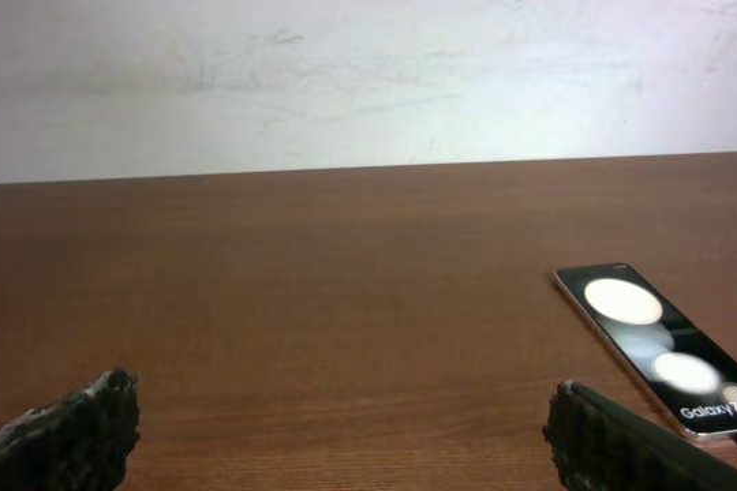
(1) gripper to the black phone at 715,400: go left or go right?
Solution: Right.
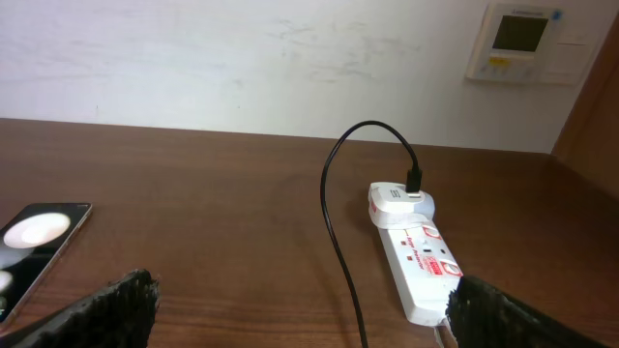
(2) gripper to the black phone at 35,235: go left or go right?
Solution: Left.
